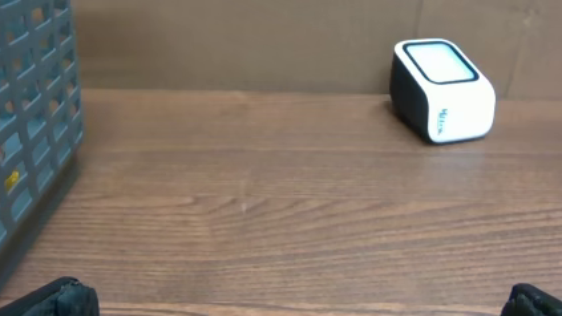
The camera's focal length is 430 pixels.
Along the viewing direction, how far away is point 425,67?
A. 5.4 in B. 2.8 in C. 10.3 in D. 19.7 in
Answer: D.
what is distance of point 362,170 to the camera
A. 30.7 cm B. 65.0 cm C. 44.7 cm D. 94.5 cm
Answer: C.
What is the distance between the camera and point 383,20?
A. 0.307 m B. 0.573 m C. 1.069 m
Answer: B.
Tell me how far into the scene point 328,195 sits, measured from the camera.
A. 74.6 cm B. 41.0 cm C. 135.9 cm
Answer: B.
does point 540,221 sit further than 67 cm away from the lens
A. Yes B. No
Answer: B.
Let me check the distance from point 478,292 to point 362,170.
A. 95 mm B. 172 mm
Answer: B.
